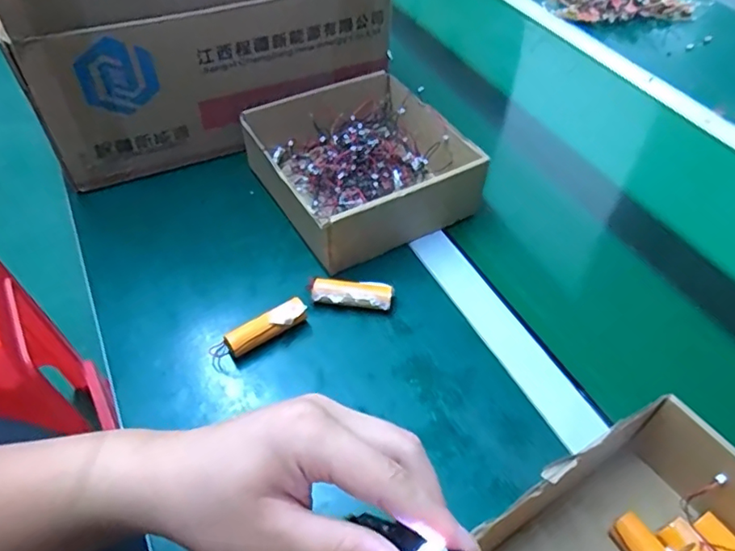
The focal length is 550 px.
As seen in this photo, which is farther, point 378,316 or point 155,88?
point 155,88

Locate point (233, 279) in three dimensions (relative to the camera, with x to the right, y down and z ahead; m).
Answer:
(-0.128, 0.003, 0.526)

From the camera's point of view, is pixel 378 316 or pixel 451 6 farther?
pixel 451 6

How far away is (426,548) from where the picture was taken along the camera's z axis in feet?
0.765

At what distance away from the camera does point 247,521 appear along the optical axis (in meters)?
0.238

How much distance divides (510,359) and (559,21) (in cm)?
63.3

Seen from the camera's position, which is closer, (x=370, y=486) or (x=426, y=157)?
(x=370, y=486)

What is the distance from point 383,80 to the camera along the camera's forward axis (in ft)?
2.146

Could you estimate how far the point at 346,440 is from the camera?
0.249 meters

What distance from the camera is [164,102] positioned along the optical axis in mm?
564

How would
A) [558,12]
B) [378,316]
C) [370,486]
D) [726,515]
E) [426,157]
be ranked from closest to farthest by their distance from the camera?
[370,486] < [726,515] < [378,316] < [426,157] < [558,12]

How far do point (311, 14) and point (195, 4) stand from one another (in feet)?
0.390

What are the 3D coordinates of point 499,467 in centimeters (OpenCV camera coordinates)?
(9.8, 14.2, 40.9)

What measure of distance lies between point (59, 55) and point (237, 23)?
16.4 centimetres

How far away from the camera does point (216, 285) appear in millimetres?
521

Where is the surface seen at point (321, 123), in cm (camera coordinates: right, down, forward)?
(-5.3, -17.4, 63.3)

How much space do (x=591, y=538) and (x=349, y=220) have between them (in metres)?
0.303

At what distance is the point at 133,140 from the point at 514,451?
48.0 cm

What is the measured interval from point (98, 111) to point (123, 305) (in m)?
0.196

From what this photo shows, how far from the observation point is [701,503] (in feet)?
1.215

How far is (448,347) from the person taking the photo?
0.481 meters

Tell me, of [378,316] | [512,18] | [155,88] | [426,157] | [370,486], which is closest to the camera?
[370,486]

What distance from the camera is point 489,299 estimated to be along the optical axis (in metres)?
0.617
